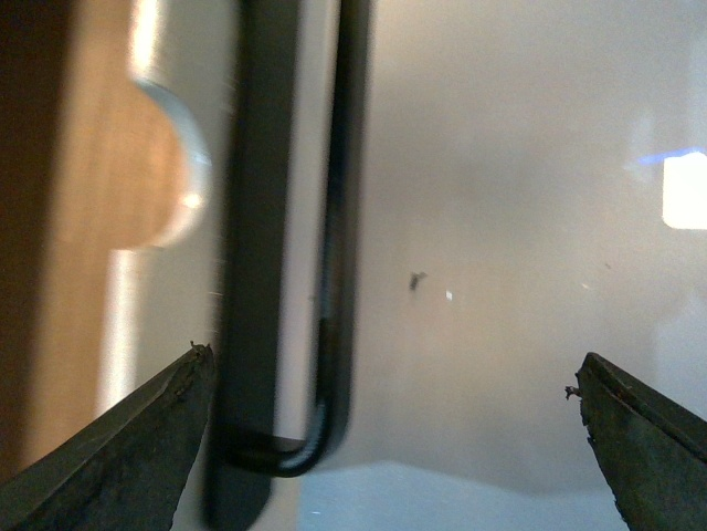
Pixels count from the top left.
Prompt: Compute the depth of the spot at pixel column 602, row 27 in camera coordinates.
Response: Around 25.2 centimeters

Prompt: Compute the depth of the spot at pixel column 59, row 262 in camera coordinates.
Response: Around 22.1 centimeters

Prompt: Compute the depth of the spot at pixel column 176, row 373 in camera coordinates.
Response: Around 8.8 centimeters

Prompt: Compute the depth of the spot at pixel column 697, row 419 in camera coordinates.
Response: Around 7.8 centimeters

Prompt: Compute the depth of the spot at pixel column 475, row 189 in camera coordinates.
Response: Around 27.4 centimeters

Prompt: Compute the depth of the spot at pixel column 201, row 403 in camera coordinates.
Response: Around 9.4 centimeters

